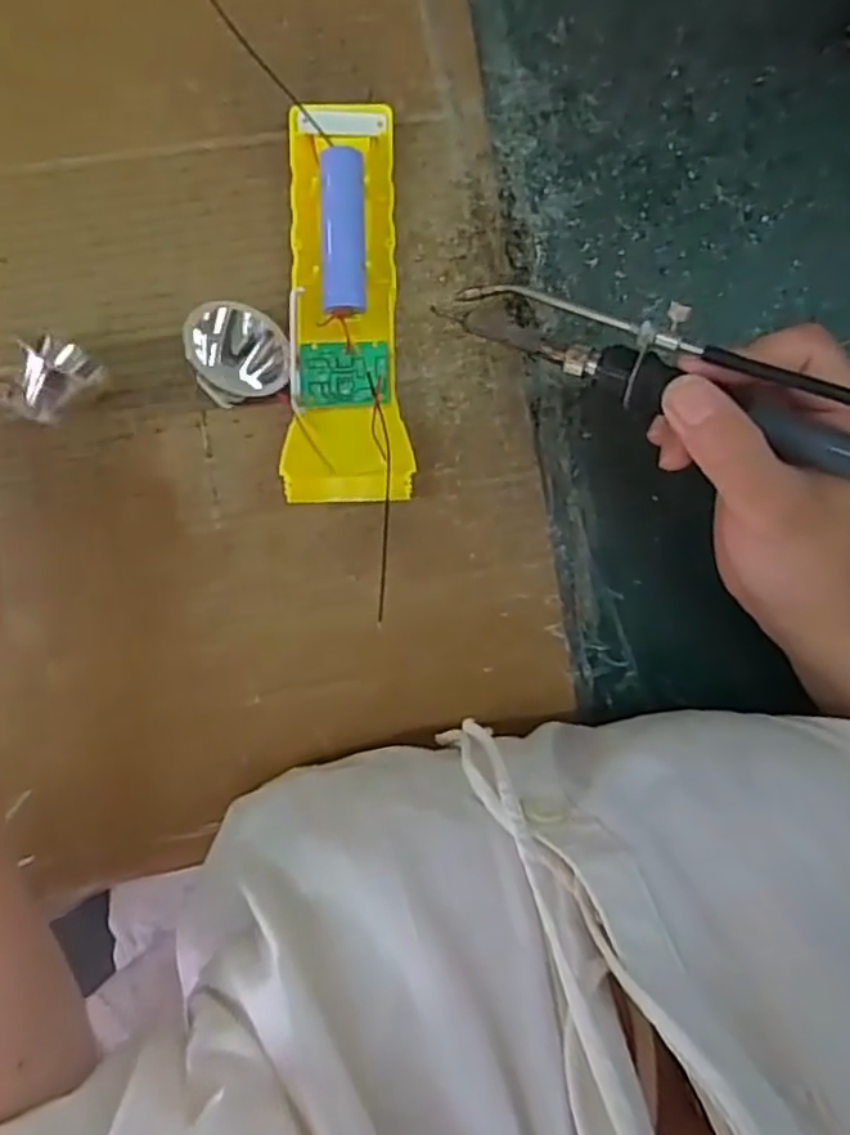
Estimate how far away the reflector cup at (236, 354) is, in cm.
31.6
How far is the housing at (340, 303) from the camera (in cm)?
32.0
